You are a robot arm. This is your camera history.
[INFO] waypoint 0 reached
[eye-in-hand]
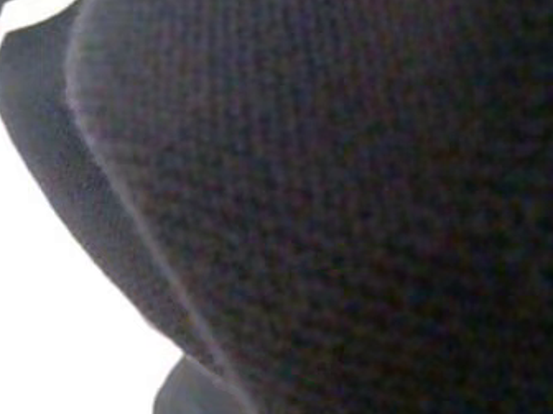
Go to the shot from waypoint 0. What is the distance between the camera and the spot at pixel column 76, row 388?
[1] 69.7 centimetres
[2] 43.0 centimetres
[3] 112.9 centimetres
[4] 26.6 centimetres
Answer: 1
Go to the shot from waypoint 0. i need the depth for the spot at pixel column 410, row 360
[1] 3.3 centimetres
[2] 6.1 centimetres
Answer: 2
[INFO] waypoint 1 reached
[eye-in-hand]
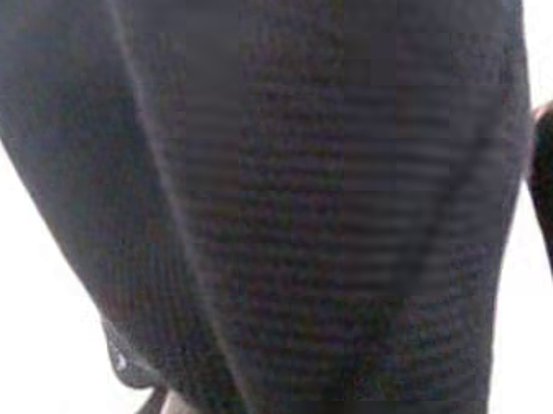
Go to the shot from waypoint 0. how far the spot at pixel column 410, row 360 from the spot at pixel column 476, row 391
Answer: 0.6 centimetres
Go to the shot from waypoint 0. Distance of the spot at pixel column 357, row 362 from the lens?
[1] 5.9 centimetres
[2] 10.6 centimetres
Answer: 1
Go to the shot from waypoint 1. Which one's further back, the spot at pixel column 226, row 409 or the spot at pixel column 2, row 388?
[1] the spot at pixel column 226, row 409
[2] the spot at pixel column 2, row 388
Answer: 2
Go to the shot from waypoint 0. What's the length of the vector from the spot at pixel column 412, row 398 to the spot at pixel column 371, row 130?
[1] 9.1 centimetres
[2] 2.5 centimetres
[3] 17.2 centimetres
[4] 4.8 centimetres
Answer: 2
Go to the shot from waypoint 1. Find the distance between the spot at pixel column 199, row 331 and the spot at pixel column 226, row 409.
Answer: 0.8 centimetres
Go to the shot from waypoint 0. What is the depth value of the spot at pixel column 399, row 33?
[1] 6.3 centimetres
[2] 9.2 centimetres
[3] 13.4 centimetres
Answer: 1
